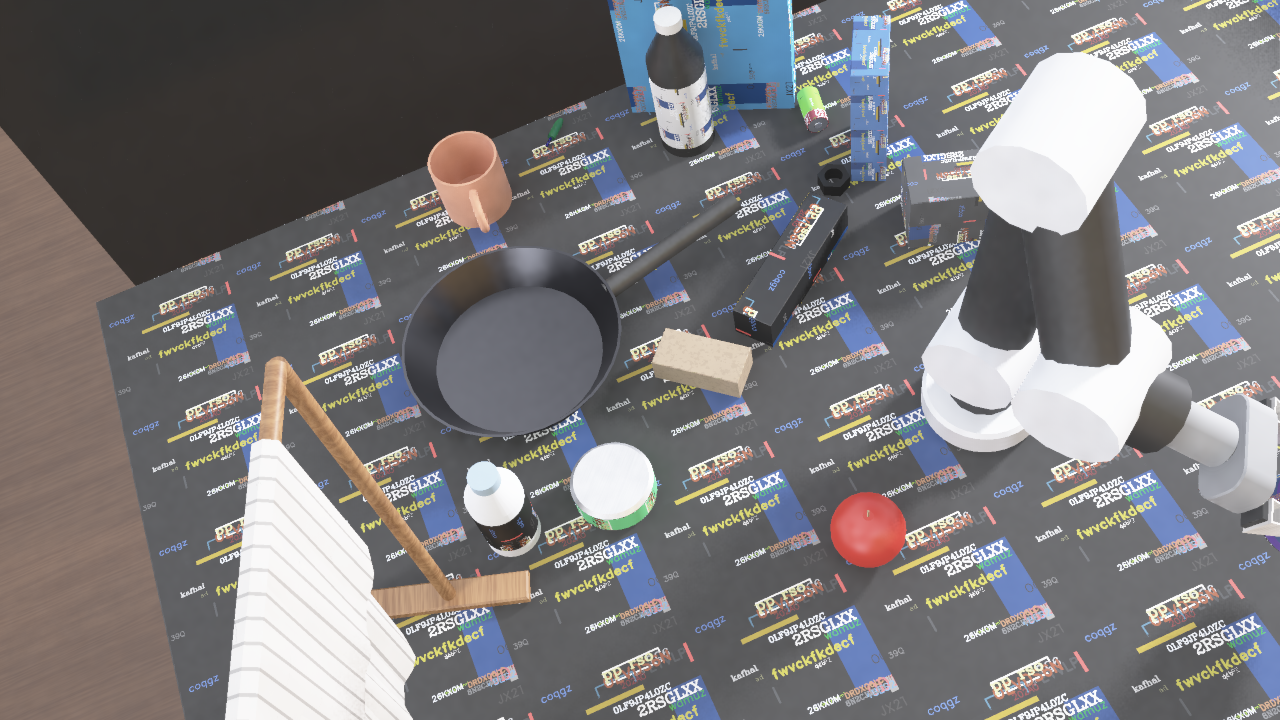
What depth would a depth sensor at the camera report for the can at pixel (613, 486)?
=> ~1.29 m
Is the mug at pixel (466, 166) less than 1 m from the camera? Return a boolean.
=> false
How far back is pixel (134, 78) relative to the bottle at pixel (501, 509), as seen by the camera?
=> ~0.31 m
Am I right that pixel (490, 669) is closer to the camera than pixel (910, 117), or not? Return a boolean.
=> true
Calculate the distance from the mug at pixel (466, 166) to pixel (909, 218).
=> ~0.53 m
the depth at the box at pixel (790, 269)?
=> ~1.38 m
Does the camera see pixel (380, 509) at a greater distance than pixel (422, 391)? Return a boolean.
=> false
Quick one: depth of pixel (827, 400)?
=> ~1.35 m
